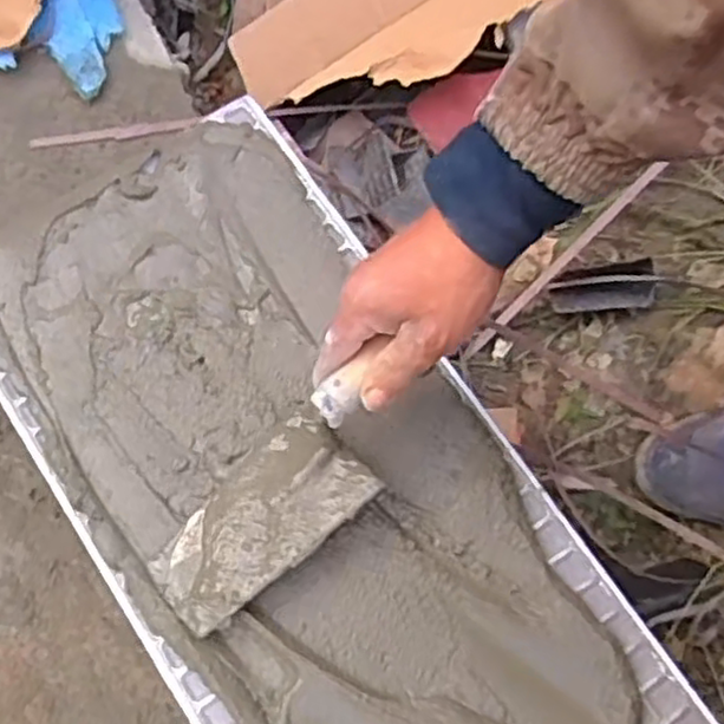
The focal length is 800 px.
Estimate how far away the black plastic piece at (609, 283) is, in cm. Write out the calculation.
Edge pixels: (548, 299), (658, 281)
Physical size: about 10.8 cm
Size in the image = sqrt((658 - 548)^2 + (299 - 281)^2) = 111 px
Distance from the camera = focal length * physical size / size in the image = 800 * 10.8 / 111 = 77.8 cm
